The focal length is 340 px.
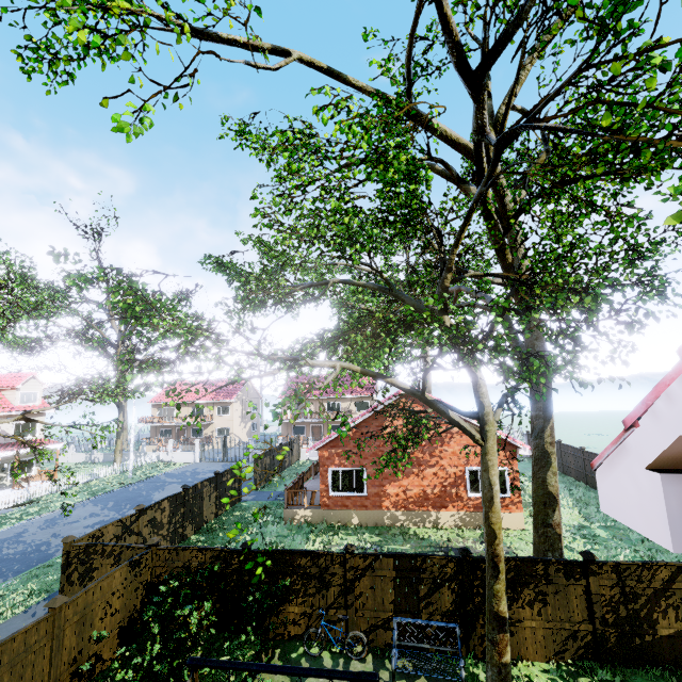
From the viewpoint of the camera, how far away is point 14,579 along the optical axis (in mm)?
13961

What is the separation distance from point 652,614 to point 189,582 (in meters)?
12.2

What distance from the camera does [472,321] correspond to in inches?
244

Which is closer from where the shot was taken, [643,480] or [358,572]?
[643,480]

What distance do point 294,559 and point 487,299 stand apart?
12.4m

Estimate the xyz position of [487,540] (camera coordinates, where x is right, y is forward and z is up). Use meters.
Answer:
(3.27, 7.61, -4.46)

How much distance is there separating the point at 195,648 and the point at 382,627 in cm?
466

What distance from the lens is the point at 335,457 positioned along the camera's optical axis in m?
18.2

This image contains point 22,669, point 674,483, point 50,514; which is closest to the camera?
point 674,483

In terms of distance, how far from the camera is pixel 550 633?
851 centimetres

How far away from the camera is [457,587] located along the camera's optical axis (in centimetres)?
897

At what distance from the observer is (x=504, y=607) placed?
731 cm

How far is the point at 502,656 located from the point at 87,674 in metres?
9.48

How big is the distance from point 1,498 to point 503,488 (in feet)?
104

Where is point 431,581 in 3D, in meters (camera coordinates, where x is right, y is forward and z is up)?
(2.40, 9.09, -6.40)

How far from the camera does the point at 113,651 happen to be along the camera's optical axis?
28.8 ft

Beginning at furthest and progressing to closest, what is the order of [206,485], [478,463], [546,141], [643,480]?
1. [206,485]
2. [478,463]
3. [546,141]
4. [643,480]

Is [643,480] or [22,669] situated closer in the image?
[643,480]

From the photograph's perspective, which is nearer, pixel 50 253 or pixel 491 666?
pixel 50 253

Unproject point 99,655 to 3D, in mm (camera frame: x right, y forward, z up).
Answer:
(-5928, 8375, -7734)

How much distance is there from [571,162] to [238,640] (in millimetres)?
13558

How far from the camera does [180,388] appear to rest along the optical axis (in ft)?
176

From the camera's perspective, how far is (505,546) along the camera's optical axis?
48.4 ft
